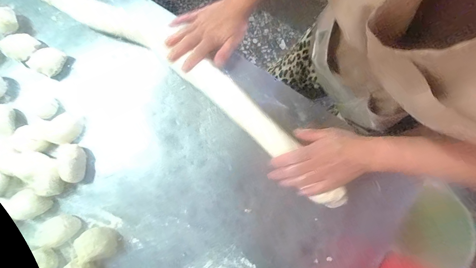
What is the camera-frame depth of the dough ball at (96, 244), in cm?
40.7
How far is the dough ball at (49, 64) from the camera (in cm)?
48.0
